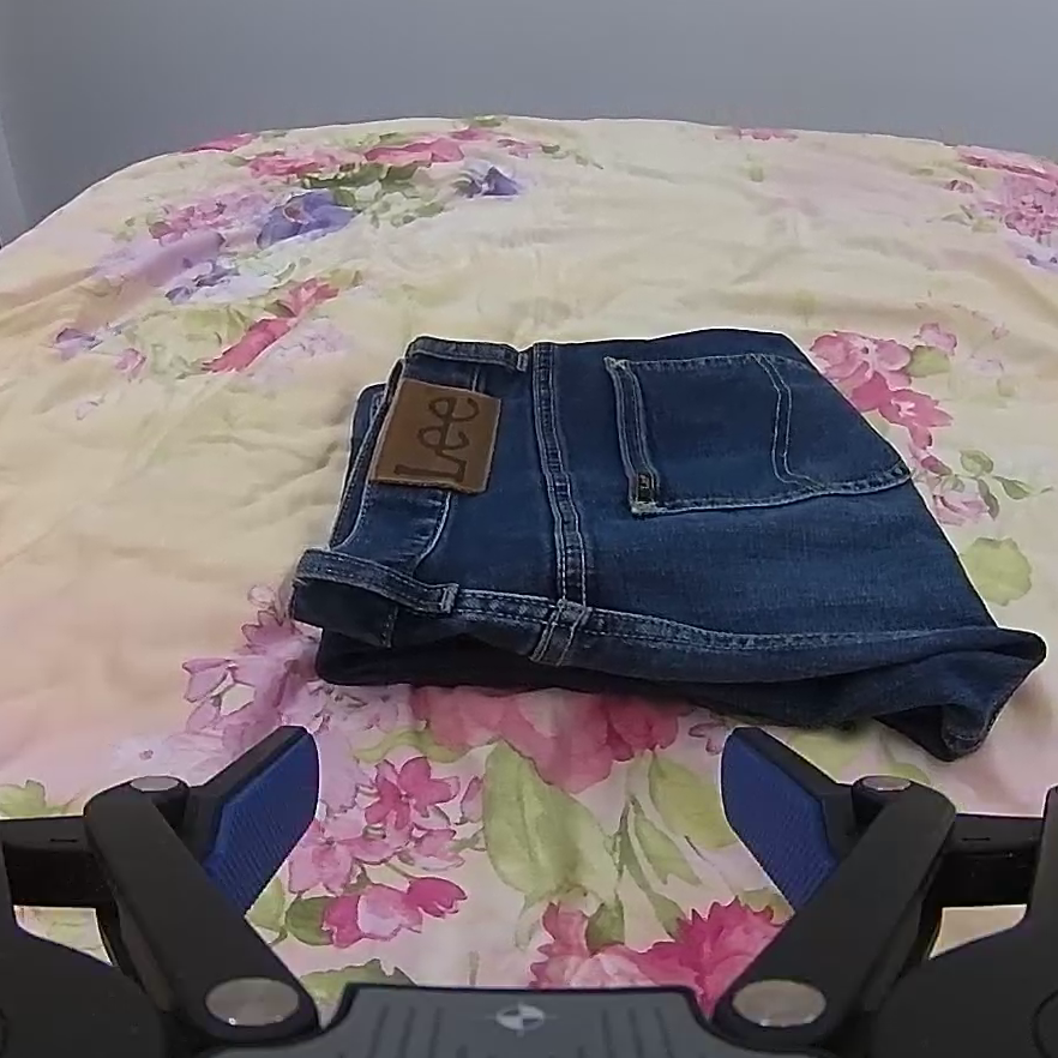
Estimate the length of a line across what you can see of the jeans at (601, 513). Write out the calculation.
Real size ≈ 27.0 cm
Edges: (346, 482), (955, 558)
Size in the image = √((955 - 346)² + (558 - 482)²) = 614 px
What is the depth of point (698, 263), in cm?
63.2
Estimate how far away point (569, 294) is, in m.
0.60
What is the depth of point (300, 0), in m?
1.98
